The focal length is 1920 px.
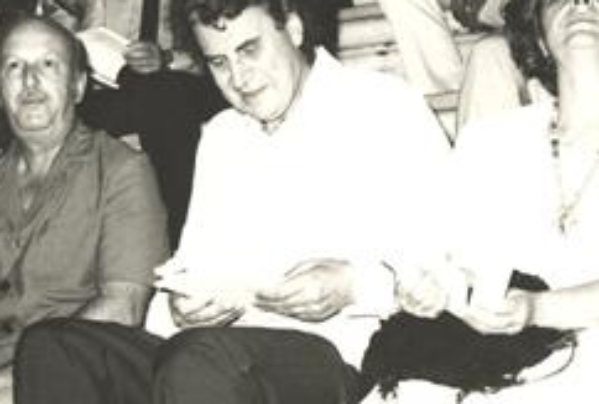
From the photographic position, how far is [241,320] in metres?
3.54

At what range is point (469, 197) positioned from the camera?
11.3 ft

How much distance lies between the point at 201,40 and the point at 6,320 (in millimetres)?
692

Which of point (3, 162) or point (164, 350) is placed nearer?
point (164, 350)

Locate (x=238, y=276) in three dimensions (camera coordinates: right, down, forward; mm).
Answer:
(-112, 137, 3557)

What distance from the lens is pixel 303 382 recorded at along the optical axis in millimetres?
3328

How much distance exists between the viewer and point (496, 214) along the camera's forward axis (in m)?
3.41

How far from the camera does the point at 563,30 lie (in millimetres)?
3414

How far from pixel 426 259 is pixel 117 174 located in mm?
761

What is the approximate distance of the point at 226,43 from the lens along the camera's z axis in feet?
12.1

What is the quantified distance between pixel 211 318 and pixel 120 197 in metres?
0.44

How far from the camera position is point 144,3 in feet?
13.9

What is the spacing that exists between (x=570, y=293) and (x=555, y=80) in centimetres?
43

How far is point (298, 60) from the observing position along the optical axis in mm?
3705

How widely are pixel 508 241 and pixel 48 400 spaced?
85 centimetres

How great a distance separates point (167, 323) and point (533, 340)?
83cm

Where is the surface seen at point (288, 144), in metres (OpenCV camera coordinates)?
(-0.02, -0.11, 3.66)

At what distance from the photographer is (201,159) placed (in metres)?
3.79

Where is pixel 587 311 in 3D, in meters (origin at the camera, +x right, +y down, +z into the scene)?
(0.48, 0.18, 3.22)
